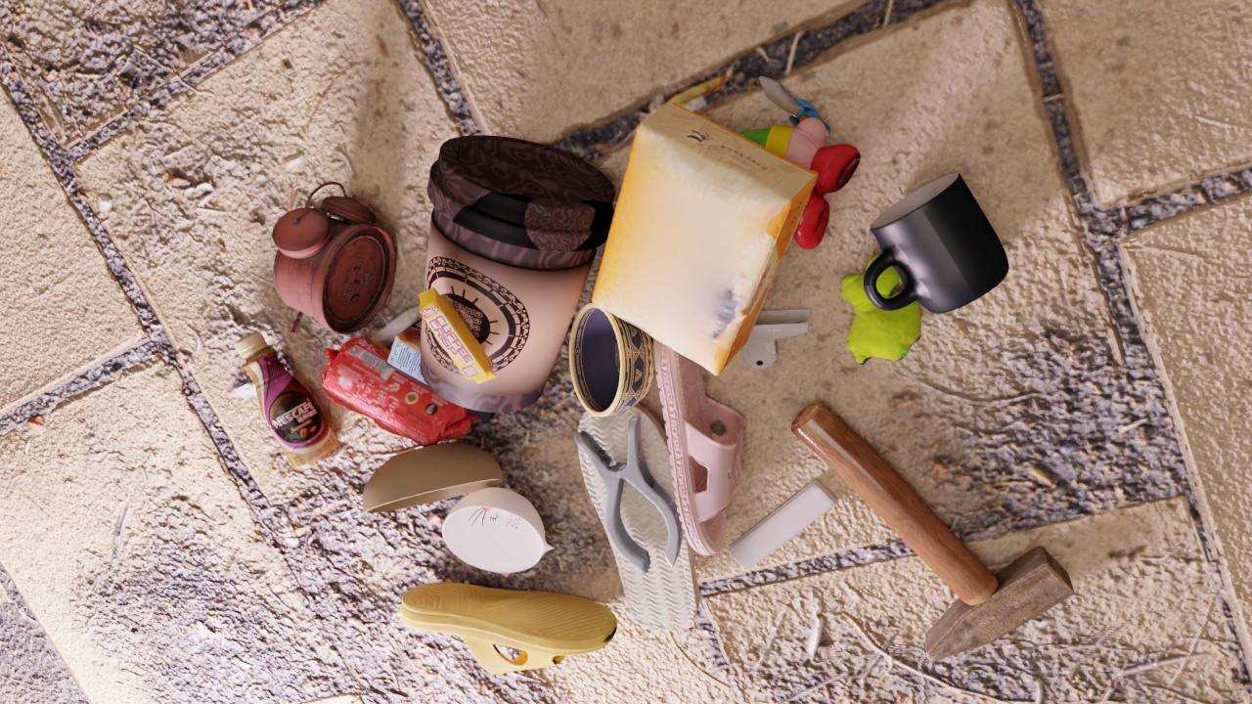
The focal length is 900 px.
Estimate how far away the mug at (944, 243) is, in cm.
77.4
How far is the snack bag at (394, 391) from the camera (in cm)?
98.2
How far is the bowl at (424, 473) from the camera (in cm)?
97.4
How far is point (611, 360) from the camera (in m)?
0.865
